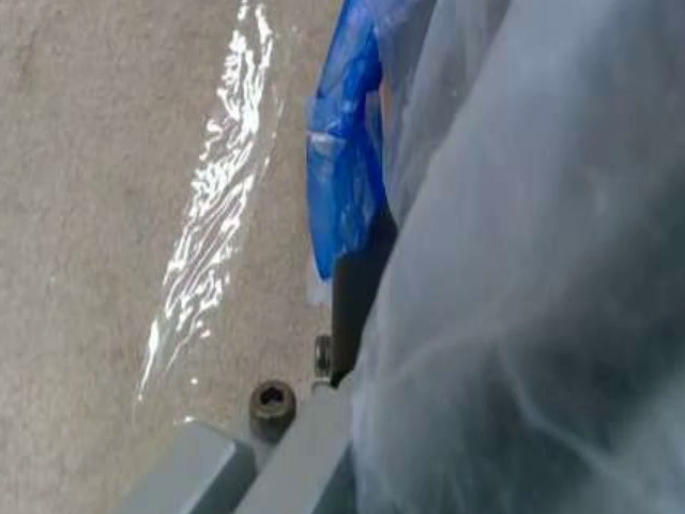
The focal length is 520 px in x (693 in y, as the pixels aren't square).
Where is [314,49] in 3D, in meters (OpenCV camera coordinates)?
(-0.019, -0.105, 0.350)

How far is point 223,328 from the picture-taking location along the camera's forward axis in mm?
350

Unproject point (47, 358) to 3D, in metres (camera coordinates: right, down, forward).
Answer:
(-0.185, 0.047, 0.330)

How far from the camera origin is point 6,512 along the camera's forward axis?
1.081 ft

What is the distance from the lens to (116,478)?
34.1 cm

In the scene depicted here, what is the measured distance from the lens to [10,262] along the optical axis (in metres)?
0.323

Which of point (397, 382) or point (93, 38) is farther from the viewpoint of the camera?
point (93, 38)

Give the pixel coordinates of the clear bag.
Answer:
[642, 232]

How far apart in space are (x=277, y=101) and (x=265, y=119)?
12 mm

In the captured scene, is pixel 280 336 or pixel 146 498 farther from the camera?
pixel 280 336

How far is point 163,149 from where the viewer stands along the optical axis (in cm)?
33.7

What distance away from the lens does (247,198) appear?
1.144 ft

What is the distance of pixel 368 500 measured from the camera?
8.1cm

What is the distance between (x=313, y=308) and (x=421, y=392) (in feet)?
0.943

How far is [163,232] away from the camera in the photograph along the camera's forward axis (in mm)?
340

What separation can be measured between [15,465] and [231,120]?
211mm

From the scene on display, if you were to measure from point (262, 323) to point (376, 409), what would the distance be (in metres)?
0.280
